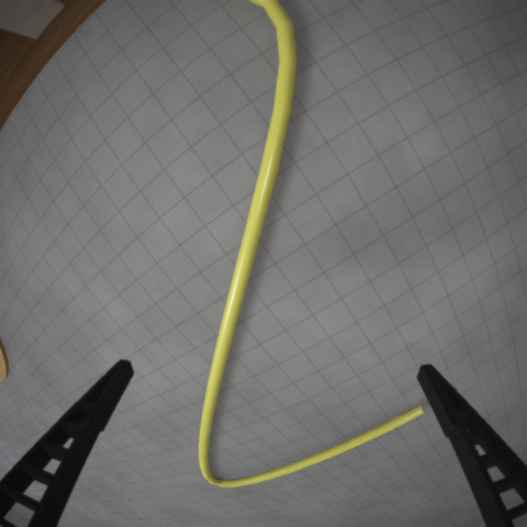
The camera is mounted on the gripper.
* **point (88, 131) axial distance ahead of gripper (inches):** 2
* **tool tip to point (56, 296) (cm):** 13
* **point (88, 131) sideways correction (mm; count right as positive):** -85
